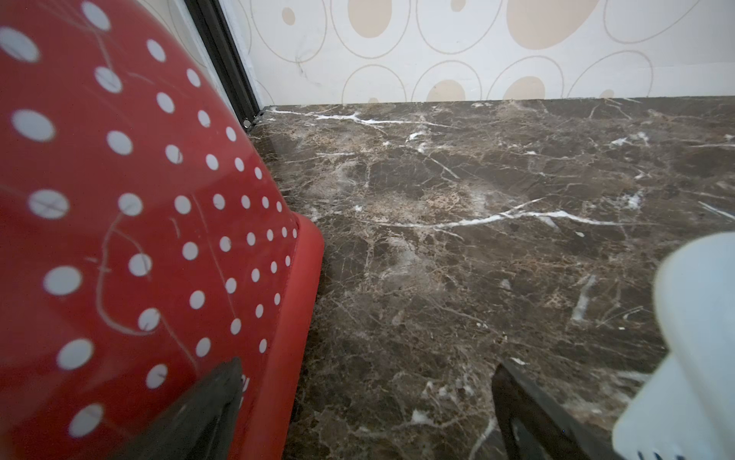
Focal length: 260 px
How much does the wrist need to advance for the fingertips to be even with the white basket near <667, 430>? approximately 0.3 in
So is the white basket near <667, 430> left of the fingers, or right of them? right
how far up or down should you move the gripper, in its own frame, to line up on the white basket near <667, 430>? down by 1.9 in
